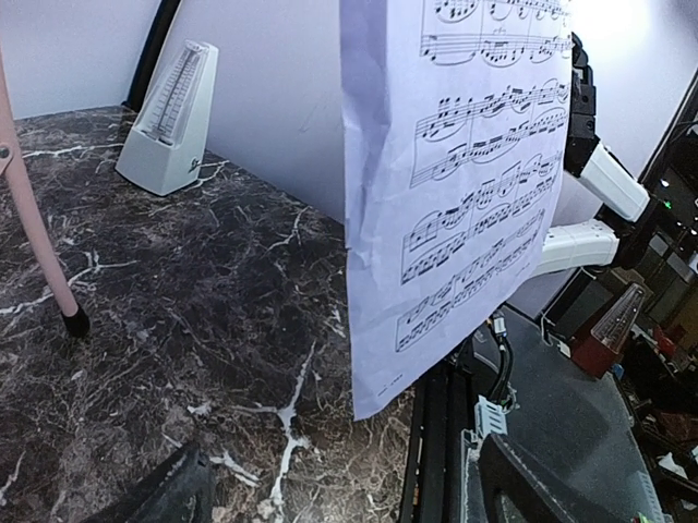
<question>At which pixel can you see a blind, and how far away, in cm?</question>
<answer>I'd need a view that shows the blind, and this one doesn't.</answer>
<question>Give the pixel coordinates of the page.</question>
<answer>(x=458, y=185)</answer>
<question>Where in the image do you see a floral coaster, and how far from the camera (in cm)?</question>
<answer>I can't find the floral coaster in this picture.</answer>
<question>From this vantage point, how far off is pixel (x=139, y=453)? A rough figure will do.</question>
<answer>Maybe 19 cm.</answer>
